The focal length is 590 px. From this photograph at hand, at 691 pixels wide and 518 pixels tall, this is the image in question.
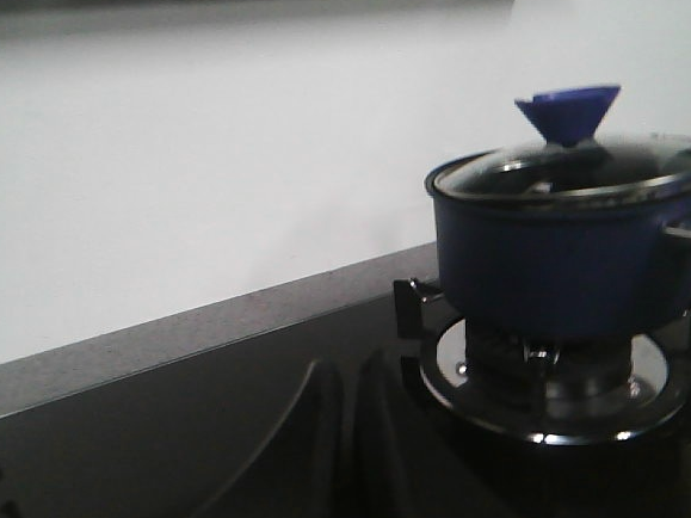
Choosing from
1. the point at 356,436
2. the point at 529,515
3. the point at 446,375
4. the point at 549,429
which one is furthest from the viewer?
the point at 446,375

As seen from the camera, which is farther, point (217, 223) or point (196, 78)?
point (217, 223)

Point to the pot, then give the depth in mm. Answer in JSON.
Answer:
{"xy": [553, 265], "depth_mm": 313}

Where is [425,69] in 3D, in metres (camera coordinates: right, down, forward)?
(0.084, -0.199, 0.613)

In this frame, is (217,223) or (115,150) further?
(217,223)

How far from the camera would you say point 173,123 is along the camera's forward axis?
0.522 meters

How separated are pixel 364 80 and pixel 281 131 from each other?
4.01 inches

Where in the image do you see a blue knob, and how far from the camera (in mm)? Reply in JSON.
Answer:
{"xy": [567, 115], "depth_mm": 337}

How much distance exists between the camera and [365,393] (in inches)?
3.93

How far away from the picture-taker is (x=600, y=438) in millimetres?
340

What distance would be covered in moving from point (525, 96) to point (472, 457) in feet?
1.537

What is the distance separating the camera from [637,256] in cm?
30.4

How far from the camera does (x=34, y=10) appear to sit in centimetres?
45.3

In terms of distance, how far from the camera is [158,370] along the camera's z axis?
1.567 feet

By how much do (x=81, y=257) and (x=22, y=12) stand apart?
202 millimetres

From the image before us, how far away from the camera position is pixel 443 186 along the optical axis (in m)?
0.366

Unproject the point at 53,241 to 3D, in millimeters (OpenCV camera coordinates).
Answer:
(-251, -15, 510)

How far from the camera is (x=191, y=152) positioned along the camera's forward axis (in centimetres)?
53.6

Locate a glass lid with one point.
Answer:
(582, 170)

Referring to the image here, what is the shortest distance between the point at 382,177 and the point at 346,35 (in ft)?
0.492
